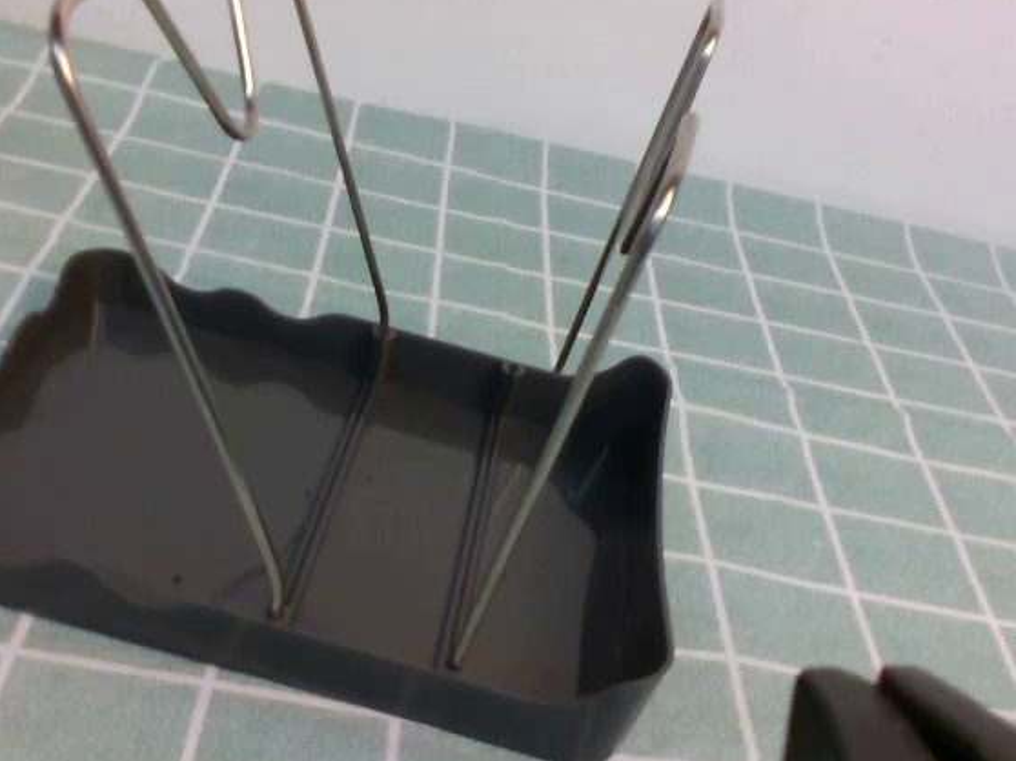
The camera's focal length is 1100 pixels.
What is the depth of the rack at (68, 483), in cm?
37.4
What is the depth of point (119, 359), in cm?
39.4
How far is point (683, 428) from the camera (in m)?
0.456
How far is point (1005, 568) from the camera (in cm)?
43.6
